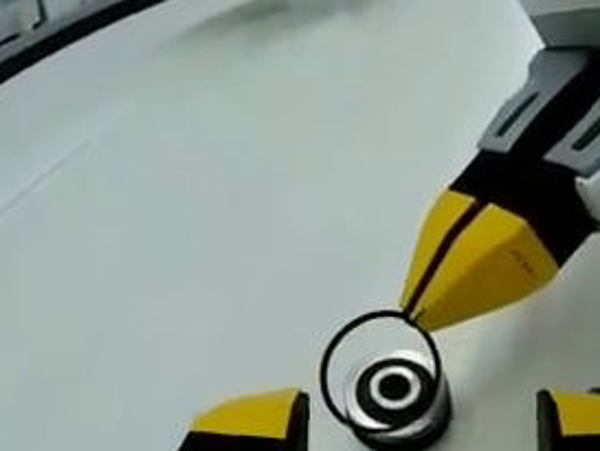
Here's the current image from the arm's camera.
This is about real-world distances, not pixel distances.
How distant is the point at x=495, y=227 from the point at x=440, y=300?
2.9 centimeters.
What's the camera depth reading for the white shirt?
This photo doesn't show any white shirt.
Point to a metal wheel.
x=401, y=401
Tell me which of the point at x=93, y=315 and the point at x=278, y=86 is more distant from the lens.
The point at x=278, y=86.
